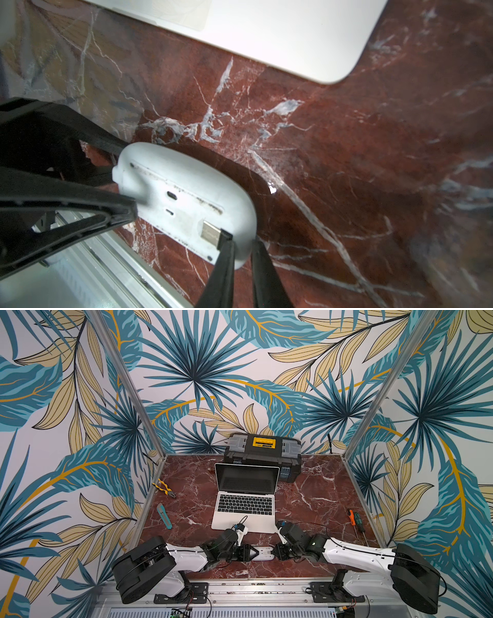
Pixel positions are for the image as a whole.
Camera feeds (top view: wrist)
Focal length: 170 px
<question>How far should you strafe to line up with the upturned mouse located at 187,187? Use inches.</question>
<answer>1.3 inches left</answer>
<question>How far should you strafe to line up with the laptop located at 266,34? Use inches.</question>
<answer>0.4 inches right</answer>
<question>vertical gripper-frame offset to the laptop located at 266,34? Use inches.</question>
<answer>3.9 inches up</answer>
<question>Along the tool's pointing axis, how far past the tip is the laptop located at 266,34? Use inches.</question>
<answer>1.6 inches</answer>
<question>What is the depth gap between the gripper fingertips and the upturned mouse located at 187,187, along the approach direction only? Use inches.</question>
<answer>0.8 inches</answer>
